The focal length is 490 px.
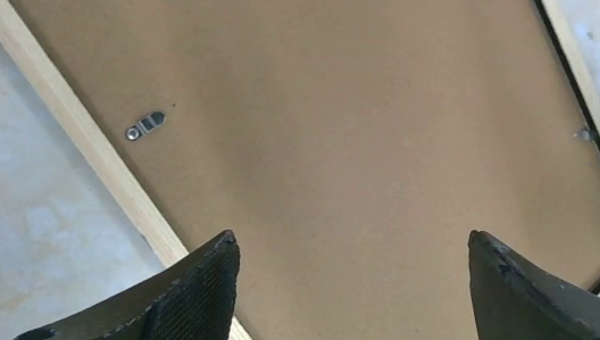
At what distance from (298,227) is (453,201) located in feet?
0.388

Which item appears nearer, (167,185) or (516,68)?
(167,185)

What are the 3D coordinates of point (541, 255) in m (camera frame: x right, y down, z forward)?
(0.195, 0.069, 0.376)

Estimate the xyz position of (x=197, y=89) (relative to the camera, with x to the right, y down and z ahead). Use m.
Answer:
(-0.059, -0.047, 0.296)

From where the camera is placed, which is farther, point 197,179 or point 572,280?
point 572,280

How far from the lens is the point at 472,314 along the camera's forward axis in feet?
1.153

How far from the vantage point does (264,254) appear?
308 mm

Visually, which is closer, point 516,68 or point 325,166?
point 325,166

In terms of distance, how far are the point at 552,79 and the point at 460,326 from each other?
0.211 metres

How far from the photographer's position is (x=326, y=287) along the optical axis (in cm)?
32.1

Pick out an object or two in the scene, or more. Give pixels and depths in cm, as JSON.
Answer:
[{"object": "backing", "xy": [319, 79], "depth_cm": 31.9}]

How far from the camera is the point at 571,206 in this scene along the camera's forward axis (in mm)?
384

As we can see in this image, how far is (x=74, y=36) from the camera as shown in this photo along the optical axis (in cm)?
27.7

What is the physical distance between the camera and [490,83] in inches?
14.12

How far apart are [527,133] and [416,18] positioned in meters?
0.128

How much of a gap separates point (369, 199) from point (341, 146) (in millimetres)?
41

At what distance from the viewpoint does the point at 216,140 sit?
0.299 metres

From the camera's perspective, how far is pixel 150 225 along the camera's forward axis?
289 mm
